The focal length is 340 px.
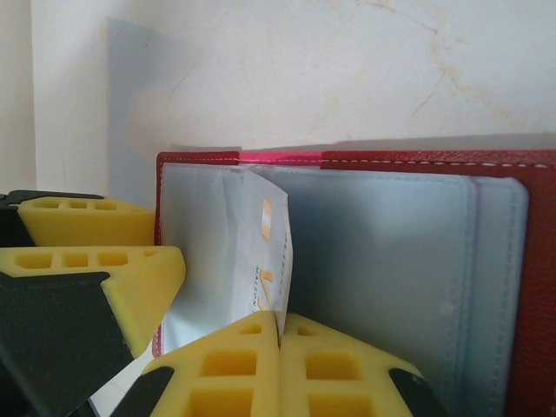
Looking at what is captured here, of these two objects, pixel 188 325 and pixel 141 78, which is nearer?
pixel 188 325

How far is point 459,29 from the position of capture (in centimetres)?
7.0

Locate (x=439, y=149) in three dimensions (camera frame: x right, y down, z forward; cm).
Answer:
(3.5, -1.3, 7.4)

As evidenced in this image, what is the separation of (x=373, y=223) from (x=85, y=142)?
288 millimetres

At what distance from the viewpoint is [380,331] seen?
0.272 ft

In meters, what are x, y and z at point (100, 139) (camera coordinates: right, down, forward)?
(-0.135, -0.053, 0.259)

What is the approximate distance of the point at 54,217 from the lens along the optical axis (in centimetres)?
15.0

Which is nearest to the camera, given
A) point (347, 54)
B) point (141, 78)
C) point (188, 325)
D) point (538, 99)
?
point (538, 99)

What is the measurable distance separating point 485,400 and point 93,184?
0.956ft

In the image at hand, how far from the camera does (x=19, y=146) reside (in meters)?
0.525

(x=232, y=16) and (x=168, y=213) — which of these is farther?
(x=168, y=213)

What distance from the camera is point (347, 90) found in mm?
91

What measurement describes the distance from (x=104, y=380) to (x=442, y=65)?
141mm

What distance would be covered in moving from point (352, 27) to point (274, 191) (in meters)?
0.049

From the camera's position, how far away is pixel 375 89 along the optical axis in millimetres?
85

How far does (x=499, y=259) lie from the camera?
63 millimetres

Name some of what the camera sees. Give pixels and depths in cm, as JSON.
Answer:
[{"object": "silver credit card", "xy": [267, 248], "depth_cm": 10.3}]

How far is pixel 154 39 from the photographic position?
0.181m
